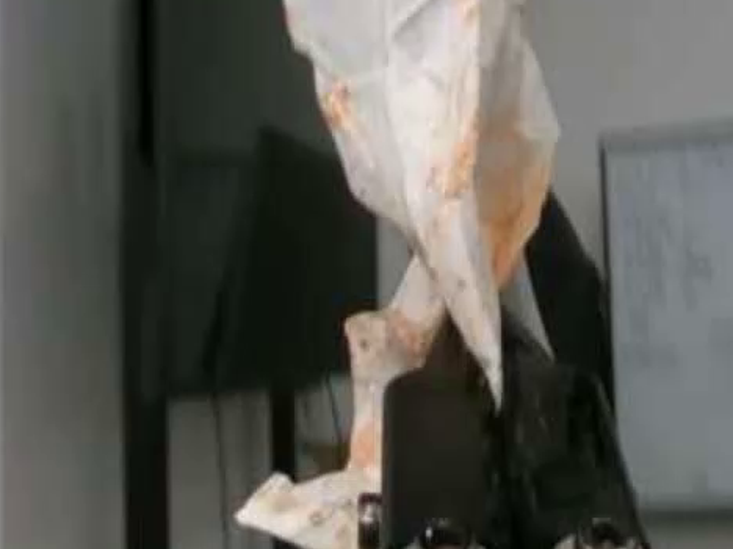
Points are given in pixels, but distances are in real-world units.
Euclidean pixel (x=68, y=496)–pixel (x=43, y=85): 36.2 centimetres
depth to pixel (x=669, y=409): 261.0 centimetres
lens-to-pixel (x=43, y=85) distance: 91.1 centimetres
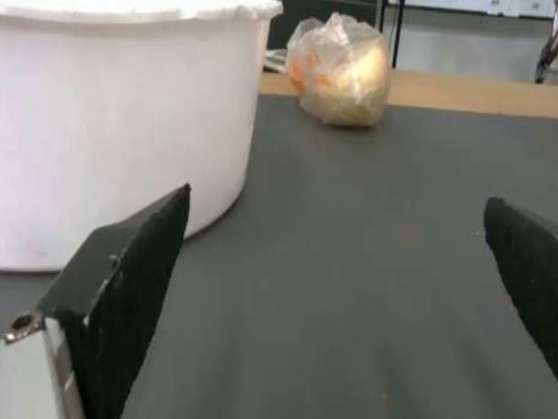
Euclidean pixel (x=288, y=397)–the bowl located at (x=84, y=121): 10.3 centimetres
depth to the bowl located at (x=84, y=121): 14.2 centimetres
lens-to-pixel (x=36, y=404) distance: 6.5 centimetres
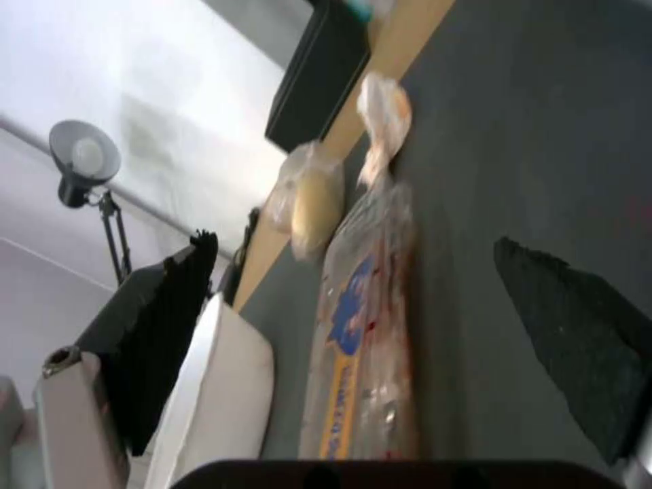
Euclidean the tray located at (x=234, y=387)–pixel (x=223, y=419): 2.9 centimetres
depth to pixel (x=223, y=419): 35.1 centimetres
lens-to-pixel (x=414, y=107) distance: 33.1 centimetres
